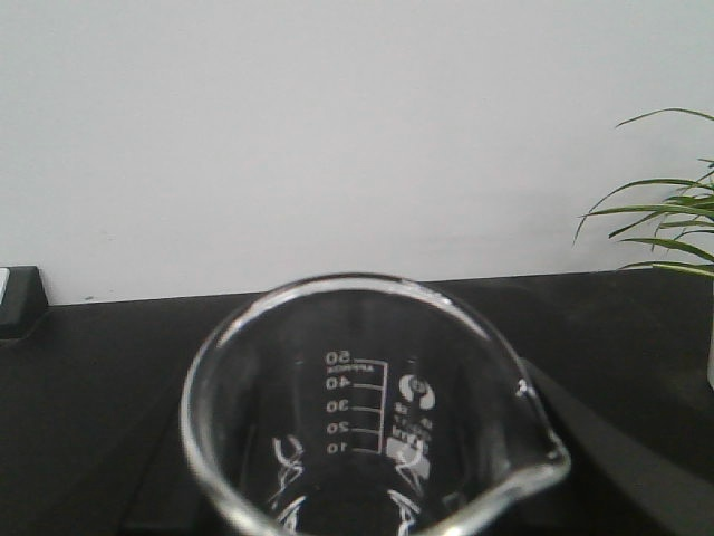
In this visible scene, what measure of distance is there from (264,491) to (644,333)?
29.61 inches

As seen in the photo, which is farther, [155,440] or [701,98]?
[701,98]

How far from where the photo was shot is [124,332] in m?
0.753

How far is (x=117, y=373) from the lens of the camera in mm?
665

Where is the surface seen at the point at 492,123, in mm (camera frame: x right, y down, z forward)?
(192, -179, 783)

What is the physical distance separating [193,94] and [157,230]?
8.02 inches

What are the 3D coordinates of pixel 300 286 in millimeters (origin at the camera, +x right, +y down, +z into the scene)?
(-13, 8, 125)

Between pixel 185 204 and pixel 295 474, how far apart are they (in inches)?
27.97

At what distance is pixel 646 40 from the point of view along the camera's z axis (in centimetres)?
75.3

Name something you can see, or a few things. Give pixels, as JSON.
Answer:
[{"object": "beaker", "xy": [359, 393]}]

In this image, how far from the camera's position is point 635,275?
36.01 inches

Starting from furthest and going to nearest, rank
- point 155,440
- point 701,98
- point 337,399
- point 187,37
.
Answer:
point 701,98, point 187,37, point 337,399, point 155,440

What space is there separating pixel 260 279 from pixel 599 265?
55.5 centimetres

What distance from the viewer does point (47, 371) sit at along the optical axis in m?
0.673

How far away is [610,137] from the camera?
815mm

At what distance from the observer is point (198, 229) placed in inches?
31.59

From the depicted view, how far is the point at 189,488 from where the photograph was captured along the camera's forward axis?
80 millimetres

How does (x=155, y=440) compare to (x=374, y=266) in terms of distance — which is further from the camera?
(x=374, y=266)
